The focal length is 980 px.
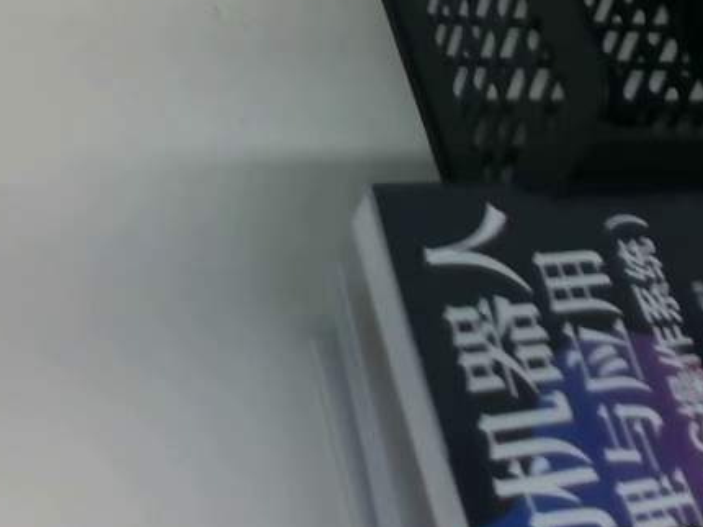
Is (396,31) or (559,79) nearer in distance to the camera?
(559,79)

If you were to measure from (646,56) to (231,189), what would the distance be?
235 millimetres

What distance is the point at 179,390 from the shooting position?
1.121ft

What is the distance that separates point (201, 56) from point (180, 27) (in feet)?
0.058

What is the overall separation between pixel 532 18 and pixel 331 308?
131 millimetres

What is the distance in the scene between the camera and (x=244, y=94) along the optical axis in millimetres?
429

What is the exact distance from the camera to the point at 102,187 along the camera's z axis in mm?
381

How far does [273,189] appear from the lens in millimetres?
404

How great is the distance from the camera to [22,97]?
1.293 ft

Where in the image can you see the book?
(648, 419)

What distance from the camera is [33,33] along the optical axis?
414 mm

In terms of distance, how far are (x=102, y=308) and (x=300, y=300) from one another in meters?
0.072

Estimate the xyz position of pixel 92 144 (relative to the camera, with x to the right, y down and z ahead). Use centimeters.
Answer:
(-10.0, -4.6, 39.1)

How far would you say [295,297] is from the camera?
0.377 metres

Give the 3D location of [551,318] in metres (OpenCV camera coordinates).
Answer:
(0.062, 0.017, 0.304)

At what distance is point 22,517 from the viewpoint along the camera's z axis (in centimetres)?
30.4
